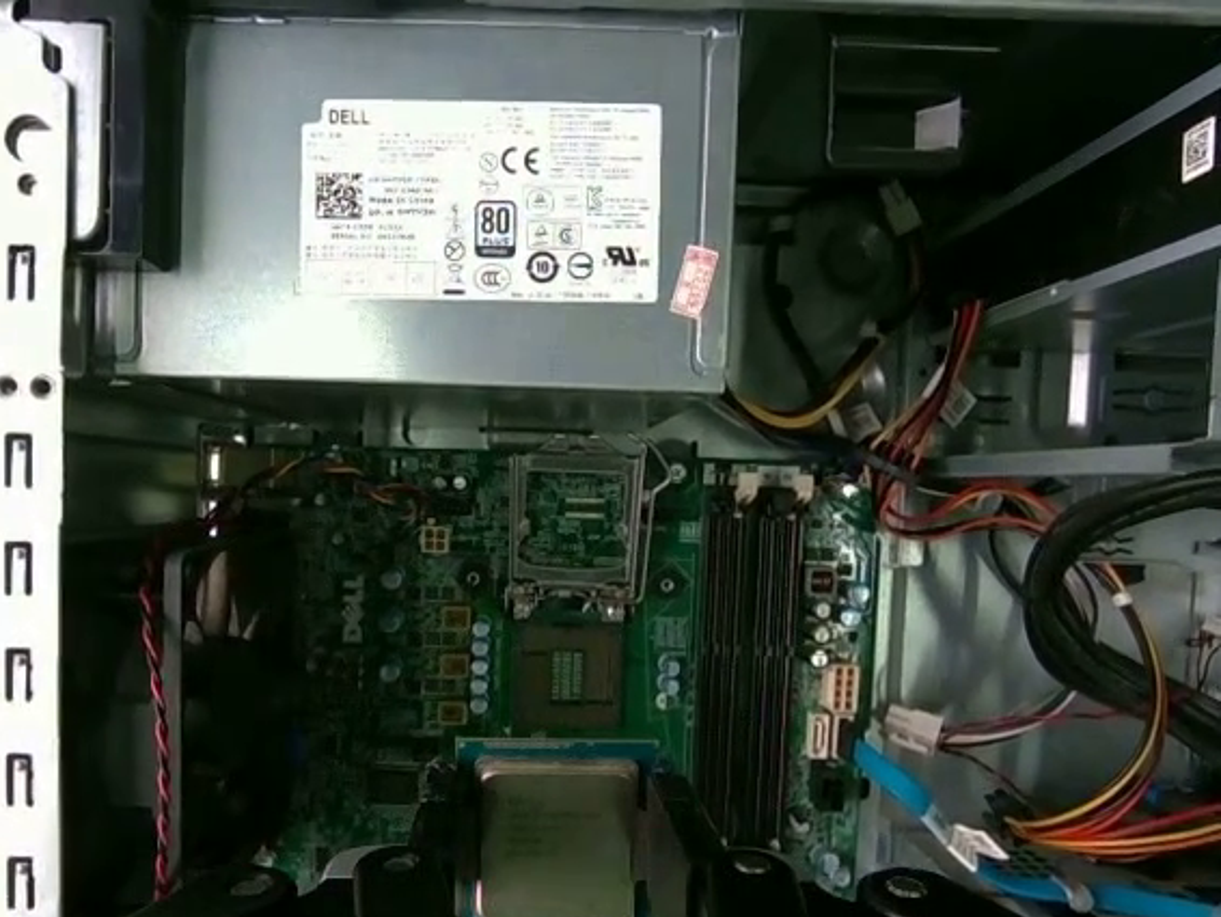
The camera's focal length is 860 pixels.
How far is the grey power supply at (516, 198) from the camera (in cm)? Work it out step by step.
Actual size ≈ 11.8 cm
Edges: (184, 186), (730, 206)
Apparent size = sqrt((730 - 184)^2 + (206 - 186)^2) = 546 px
Depth = focal length * actual size / apparent size = 860 * 11.8 / 546 = 18.6 cm
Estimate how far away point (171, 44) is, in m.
0.18
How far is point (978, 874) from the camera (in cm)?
28.8
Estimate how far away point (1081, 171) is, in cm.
23.8
